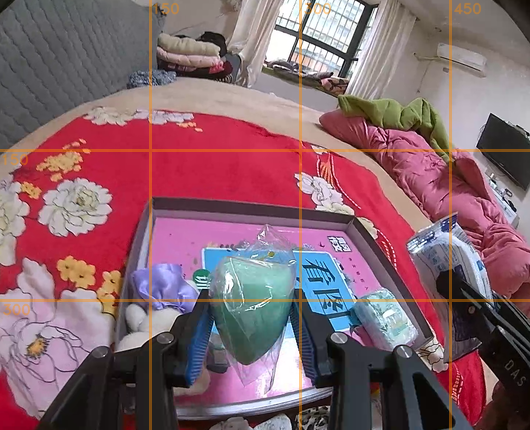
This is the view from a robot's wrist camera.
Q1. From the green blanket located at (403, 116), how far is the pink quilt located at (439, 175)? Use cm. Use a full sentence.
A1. The pink quilt located at (439, 175) lies at a distance from the green blanket located at (403, 116) of about 35.7 cm.

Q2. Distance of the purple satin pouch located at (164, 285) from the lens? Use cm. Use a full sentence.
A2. The distance from the camera to the purple satin pouch located at (164, 285) is 14.3 cm.

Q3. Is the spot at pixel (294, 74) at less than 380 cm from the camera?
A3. yes

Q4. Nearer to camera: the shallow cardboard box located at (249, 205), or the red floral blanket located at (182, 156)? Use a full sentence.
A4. In this photo, of the shallow cardboard box located at (249, 205) and the red floral blanket located at (182, 156), the one closer to the camera is the shallow cardboard box.

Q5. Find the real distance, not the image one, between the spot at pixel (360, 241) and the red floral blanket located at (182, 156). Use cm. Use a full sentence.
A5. The Euclidean distance from the spot at pixel (360, 241) to the red floral blanket located at (182, 156) measures 32.4 cm.

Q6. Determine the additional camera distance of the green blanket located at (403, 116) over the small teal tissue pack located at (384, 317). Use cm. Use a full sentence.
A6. The difference in camera distance, the green blanket located at (403, 116) minus the small teal tissue pack located at (384, 317), is 68.0 cm.

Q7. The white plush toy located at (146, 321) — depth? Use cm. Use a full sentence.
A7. The z-distance from the camera to the white plush toy located at (146, 321) is 11.8 cm.

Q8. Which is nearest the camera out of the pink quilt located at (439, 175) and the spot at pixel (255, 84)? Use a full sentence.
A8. Between the pink quilt located at (439, 175) and the spot at pixel (255, 84), the one that comes first in depth is the pink quilt located at (439, 175).

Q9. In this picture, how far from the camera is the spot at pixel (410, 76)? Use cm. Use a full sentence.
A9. The camera's distance to the spot at pixel (410, 76) comes out to 230.7 cm.

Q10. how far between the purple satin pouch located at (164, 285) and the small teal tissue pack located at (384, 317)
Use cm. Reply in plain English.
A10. Straight-line distance, the purple satin pouch located at (164, 285) to the small teal tissue pack located at (384, 317): 21.1 cm.

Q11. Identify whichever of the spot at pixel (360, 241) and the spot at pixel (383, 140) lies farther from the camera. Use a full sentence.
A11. Between the spot at pixel (360, 241) and the spot at pixel (383, 140), the greater distance from the camera belongs to the spot at pixel (383, 140).

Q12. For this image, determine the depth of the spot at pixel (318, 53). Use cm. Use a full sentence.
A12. The distance between the lens and the spot at pixel (318, 53) is 281.4 cm.

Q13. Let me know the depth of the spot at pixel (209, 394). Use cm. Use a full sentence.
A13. In camera coordinates, the spot at pixel (209, 394) has a depth of 12.0 cm.

